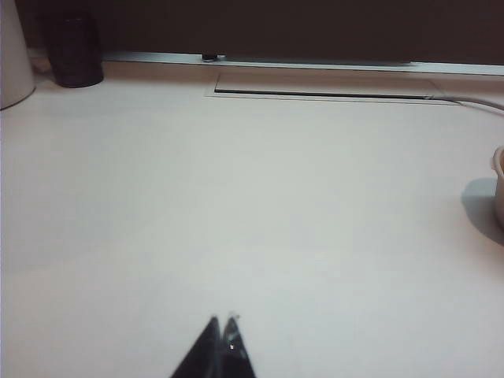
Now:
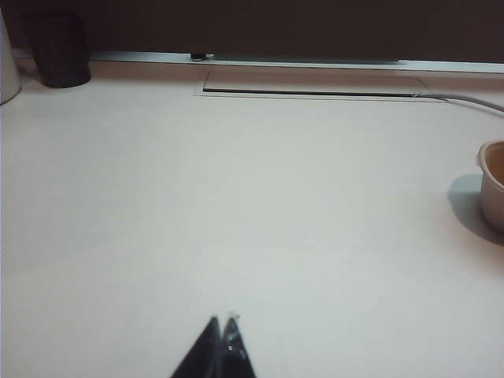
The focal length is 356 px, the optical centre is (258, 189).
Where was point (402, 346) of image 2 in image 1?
[415, 351]
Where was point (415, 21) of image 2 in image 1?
[428, 23]
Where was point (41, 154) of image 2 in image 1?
[55, 153]
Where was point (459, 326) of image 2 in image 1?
[473, 332]
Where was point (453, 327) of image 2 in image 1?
[466, 332]
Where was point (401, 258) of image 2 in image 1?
[413, 262]
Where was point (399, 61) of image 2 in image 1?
[410, 62]
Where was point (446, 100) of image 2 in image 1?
[459, 103]
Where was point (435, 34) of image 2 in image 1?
[449, 36]
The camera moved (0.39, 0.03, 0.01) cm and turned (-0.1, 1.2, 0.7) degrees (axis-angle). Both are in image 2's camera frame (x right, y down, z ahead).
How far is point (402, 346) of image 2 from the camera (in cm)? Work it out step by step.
In image 1: (415, 351)
Lens distortion: small
Corrected for the turn = (415, 351) rotated by (0.1, -1.2, -0.7) degrees = (408, 347)
Disparity in x = 408 − 402 = 6 px, too small to triangulate
Depth ≈ 22.3 cm
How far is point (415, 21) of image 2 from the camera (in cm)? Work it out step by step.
In image 1: (428, 23)
Lens distortion: small
Corrected for the turn = (428, 23) rotated by (0.1, -1.2, -0.7) degrees = (417, 22)
Disparity in x = 417 − 415 = 2 px, too small to triangulate
Depth ≈ 60.2 cm
